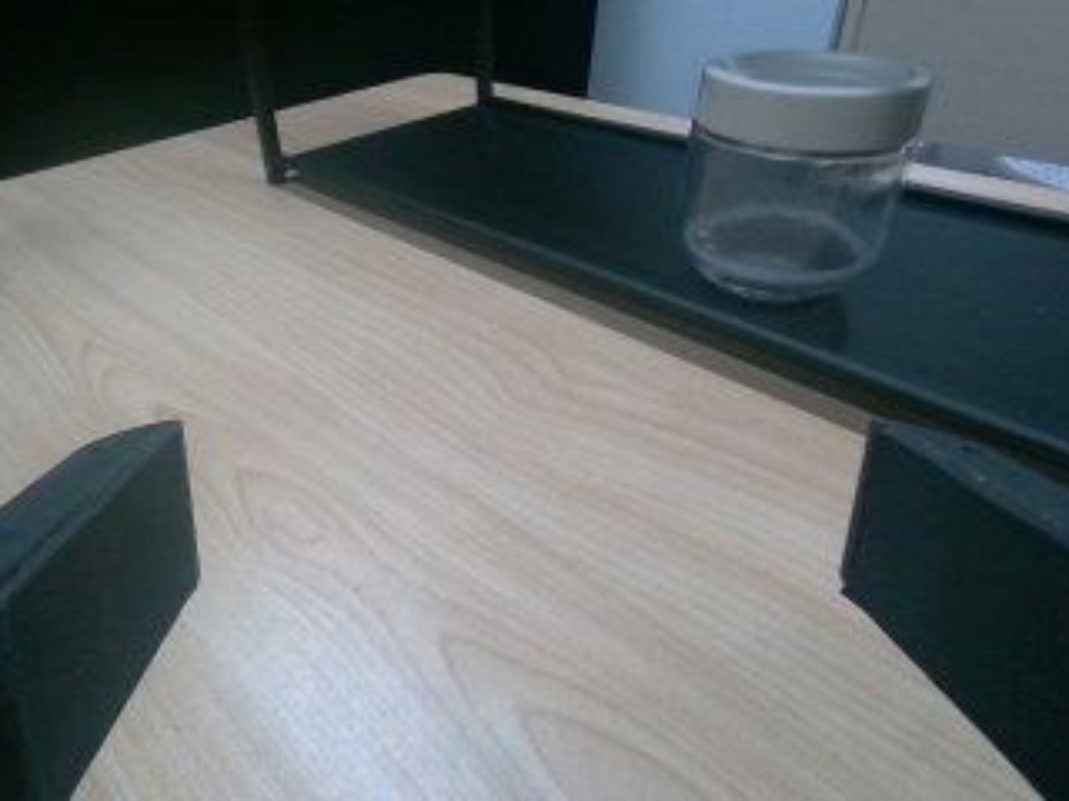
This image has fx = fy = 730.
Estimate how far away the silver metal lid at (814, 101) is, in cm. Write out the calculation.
Real size ≈ 7.3 cm
Edge pixels: (704, 92), (924, 110)
Size in pixels = √((924 - 704)² + (110 - 92)²) = 221 px
Distance = focal length · real size / size in pixels = 730 · 7.3 / 221 = 24.1 cm
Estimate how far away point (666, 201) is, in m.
0.392
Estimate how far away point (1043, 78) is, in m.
1.187
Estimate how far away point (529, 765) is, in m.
0.162
